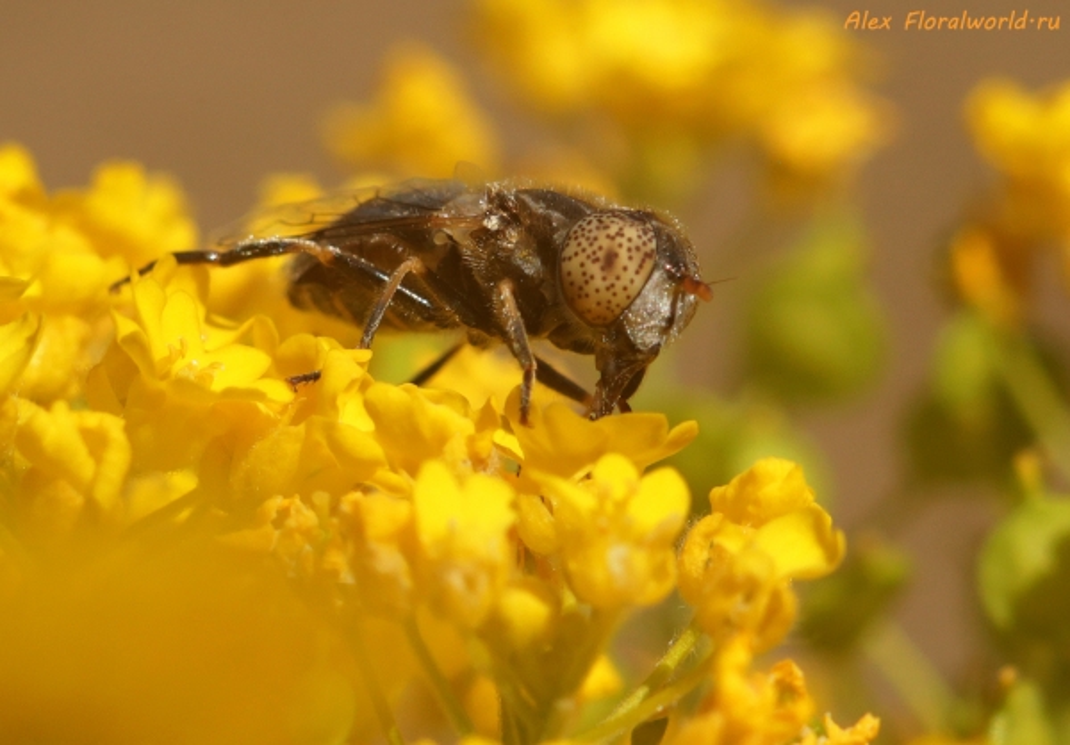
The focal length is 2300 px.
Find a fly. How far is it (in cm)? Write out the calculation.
Location: (487, 271)
Edge pixels: (118, 282), (707, 298)
Size in pixels = sqrt((707 - 118)^2 + (298 - 282)^2) = 589 px
True size ≈ 1.3 cm
Depth = focal length * true size / size in pixels = 2300 * 1.3 / 589 = 5.1 cm
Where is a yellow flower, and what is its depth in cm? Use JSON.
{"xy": [757, 553], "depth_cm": 3.9}
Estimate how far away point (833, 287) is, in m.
0.061
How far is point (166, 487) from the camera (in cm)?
4.1
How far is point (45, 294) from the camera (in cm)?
4.5
